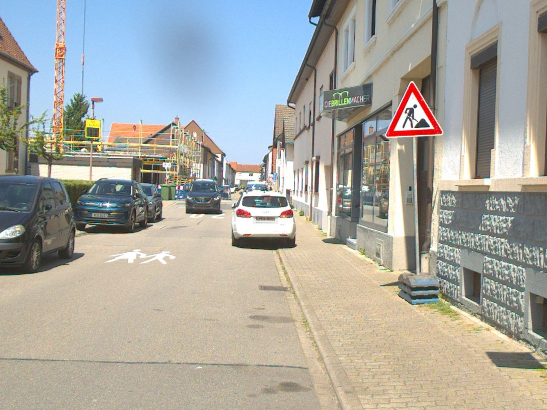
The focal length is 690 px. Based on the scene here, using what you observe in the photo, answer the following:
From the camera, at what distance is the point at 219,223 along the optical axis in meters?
29.7

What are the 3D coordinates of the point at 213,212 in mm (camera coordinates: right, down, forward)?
(-3298, 402, 38377)

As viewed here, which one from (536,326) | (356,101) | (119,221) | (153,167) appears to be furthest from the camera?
(153,167)

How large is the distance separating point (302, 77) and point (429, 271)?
89.6ft

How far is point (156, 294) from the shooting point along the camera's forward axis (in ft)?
33.6

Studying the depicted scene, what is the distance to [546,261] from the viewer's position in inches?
251

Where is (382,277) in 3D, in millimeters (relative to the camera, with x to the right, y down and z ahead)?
(1947, 1241, 12326)

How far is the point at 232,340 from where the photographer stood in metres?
7.30

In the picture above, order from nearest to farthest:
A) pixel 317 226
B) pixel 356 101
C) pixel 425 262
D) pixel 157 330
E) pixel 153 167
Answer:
pixel 157 330, pixel 425 262, pixel 356 101, pixel 317 226, pixel 153 167

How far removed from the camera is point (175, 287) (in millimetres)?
11141

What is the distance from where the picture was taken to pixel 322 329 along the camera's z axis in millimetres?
7822

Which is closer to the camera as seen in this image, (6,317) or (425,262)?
(6,317)

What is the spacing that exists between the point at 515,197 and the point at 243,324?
3402 mm

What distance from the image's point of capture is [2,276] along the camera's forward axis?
11873mm

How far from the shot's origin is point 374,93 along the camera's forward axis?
1607 centimetres

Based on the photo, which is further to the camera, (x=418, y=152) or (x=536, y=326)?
(x=418, y=152)

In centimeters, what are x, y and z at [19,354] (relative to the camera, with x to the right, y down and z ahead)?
(-226, 127, 632)

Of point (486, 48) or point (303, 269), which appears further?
point (303, 269)

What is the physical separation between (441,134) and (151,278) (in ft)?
18.3

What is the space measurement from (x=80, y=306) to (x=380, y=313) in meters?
3.81

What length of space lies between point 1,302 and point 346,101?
1024 cm

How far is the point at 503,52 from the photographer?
7.63 meters

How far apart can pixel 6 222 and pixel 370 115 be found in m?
8.72
